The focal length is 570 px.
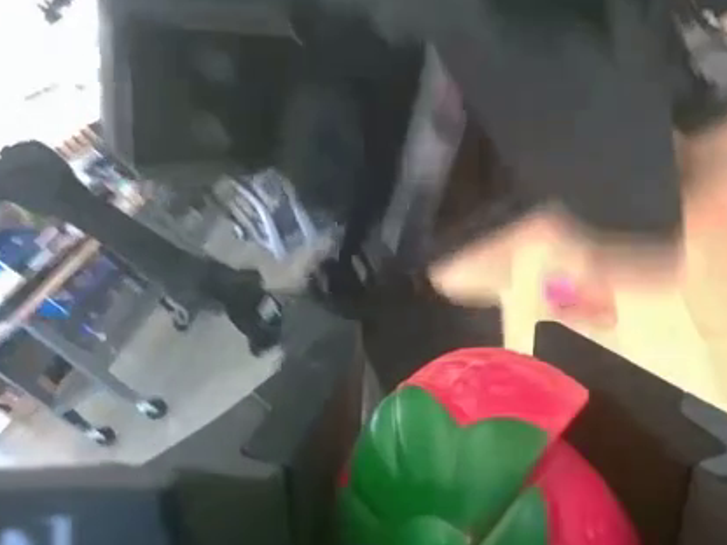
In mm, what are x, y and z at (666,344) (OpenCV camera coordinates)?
(198, 47, 358)

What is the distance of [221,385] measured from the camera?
9.610 feet

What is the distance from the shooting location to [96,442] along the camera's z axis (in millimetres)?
3343

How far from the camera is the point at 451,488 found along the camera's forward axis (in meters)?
0.064

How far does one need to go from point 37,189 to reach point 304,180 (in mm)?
557

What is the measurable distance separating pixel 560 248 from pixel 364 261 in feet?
1.362

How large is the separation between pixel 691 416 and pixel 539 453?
0.019m

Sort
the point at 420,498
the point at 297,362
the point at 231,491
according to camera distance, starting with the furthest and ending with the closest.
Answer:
1. the point at 297,362
2. the point at 420,498
3. the point at 231,491

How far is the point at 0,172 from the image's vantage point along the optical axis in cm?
58.4

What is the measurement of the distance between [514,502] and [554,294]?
16.91 inches

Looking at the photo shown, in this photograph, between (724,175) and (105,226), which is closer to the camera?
(724,175)

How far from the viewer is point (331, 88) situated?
140 millimetres

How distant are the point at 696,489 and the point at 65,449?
395.9 cm

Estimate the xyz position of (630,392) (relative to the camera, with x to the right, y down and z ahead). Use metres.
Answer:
(0.036, 0.016, 0.074)

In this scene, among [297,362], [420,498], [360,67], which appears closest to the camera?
[420,498]

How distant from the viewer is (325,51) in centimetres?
13.7

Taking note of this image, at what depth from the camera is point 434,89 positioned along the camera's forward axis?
0.132 m

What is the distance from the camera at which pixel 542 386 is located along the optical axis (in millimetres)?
73

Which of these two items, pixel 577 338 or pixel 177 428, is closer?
pixel 577 338

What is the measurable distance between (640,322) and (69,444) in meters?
3.751

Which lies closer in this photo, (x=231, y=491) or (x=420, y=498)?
(x=231, y=491)

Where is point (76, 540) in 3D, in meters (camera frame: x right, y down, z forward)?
(-0.018, 0.017, 0.037)

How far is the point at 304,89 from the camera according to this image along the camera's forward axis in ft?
0.468
